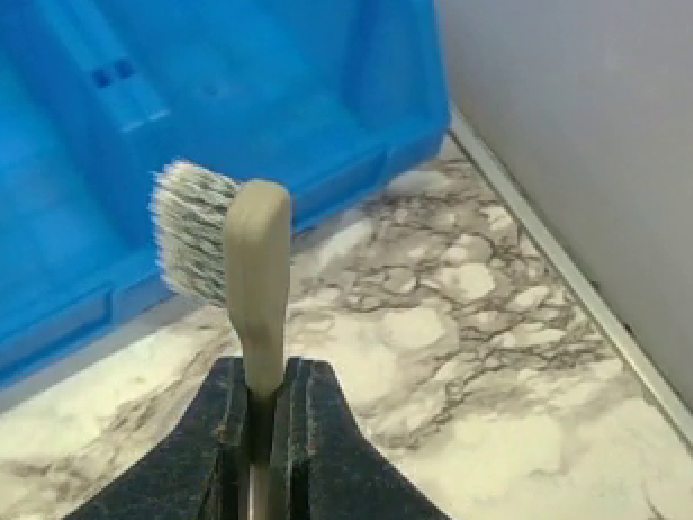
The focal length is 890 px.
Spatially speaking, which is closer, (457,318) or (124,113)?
(124,113)

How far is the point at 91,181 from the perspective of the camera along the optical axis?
460 millimetres

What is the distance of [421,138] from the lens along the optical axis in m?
0.448

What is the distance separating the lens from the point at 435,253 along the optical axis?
0.481 m

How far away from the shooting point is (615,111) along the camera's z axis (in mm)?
465

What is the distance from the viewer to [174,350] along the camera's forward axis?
43.5cm

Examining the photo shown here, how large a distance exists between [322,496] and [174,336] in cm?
36.1

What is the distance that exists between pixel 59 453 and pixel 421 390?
0.176 metres

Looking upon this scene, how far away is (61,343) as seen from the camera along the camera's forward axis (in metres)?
0.394

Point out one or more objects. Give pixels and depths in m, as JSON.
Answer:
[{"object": "pale toothbrush", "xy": [255, 246], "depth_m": 0.107}]

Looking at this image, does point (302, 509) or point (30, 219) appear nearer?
point (302, 509)

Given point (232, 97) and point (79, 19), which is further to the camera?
point (232, 97)

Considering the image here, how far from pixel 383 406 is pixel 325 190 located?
0.110 meters

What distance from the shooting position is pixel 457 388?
44.5 cm

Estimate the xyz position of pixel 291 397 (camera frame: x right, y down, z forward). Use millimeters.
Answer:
(-8, 19, 121)

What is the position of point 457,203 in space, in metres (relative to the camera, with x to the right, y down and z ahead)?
(0.062, -0.031, 0.499)

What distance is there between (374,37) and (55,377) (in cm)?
23.3

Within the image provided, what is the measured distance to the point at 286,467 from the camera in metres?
0.096
